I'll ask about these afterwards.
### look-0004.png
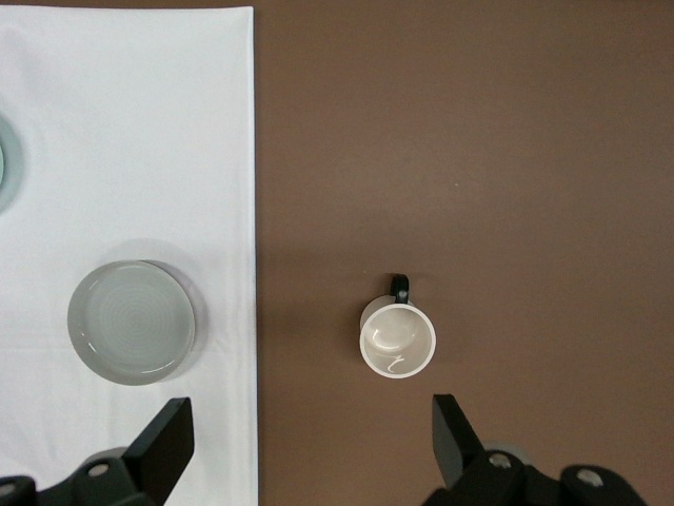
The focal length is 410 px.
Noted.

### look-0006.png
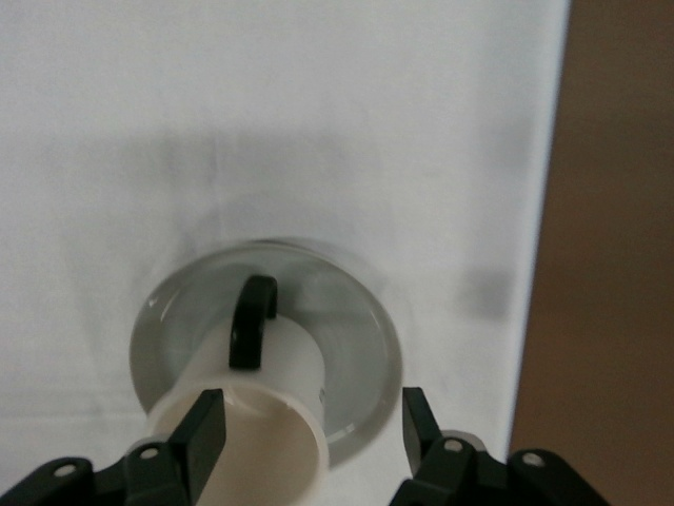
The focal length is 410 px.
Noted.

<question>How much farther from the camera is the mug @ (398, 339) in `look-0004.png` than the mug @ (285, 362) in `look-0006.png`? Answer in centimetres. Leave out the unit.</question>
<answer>35.5</answer>
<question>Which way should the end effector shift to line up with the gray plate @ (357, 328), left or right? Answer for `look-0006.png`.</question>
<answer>right</answer>
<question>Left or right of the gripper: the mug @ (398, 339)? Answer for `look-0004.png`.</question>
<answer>right</answer>
